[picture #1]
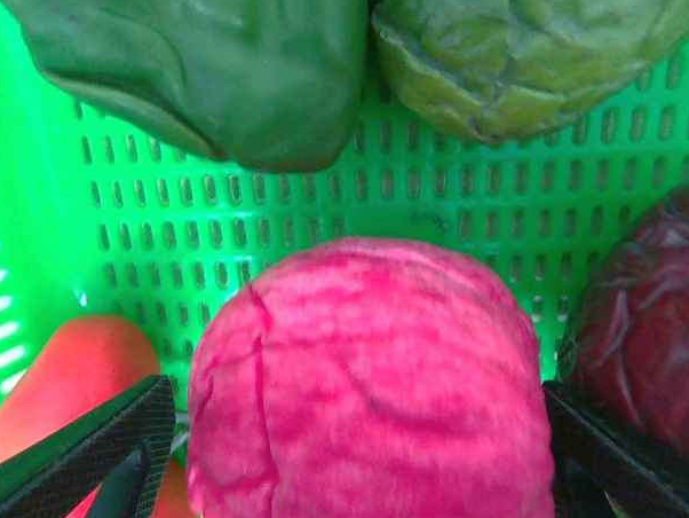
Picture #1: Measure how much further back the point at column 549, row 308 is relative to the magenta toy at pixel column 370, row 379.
5.2 centimeters
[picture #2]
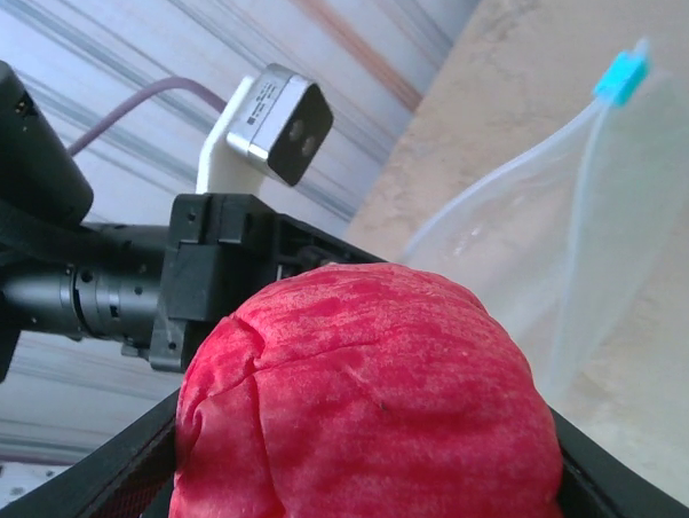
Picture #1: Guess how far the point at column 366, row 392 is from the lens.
6.9 centimeters
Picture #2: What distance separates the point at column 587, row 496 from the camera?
6.3 centimeters
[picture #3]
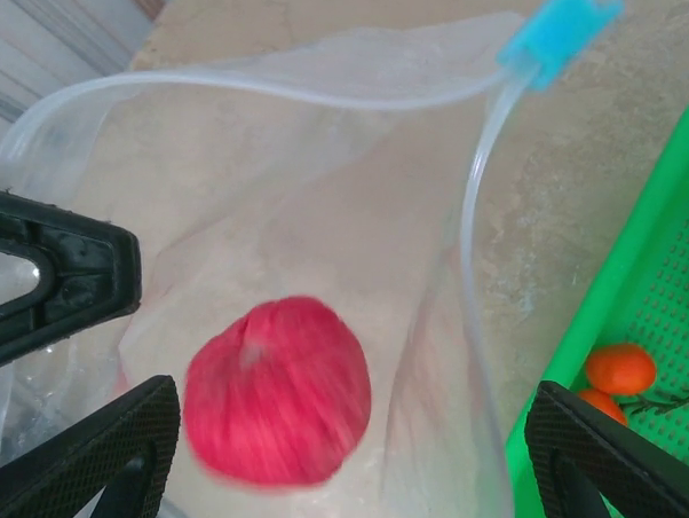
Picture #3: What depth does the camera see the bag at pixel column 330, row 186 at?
44.7 centimeters
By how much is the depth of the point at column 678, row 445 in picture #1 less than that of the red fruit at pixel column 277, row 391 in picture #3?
8.1 centimeters
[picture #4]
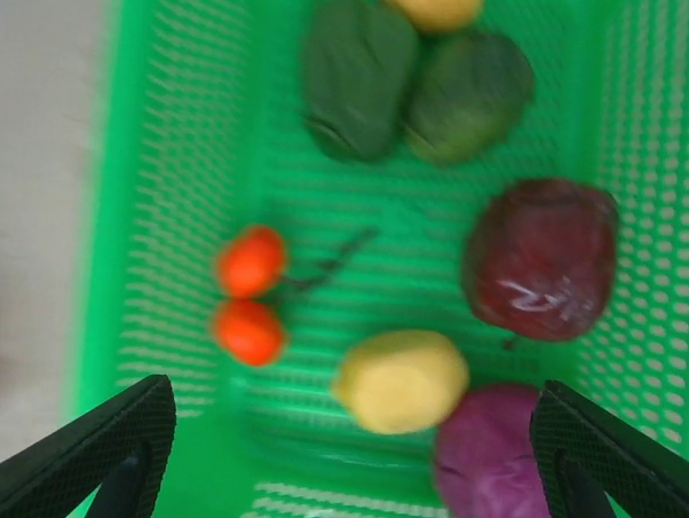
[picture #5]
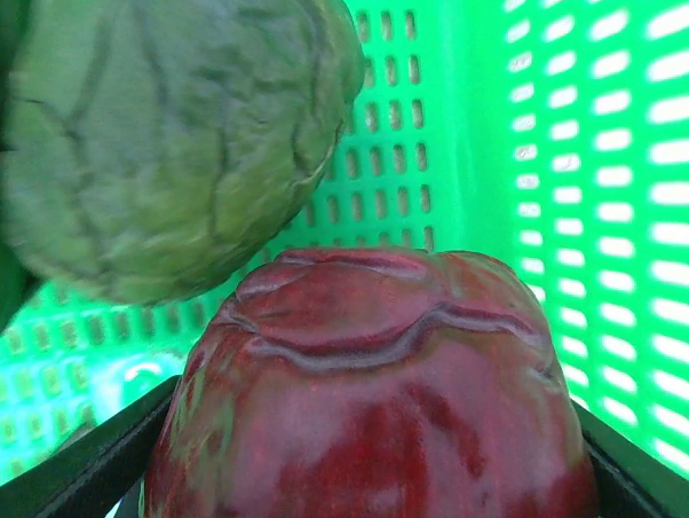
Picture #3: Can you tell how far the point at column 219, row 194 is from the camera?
47.9 centimeters
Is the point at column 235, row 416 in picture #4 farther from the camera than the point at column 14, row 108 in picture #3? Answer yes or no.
no
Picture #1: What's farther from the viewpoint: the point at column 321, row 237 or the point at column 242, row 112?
the point at column 321, row 237
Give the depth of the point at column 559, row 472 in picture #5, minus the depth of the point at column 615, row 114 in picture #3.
-32.3 centimeters
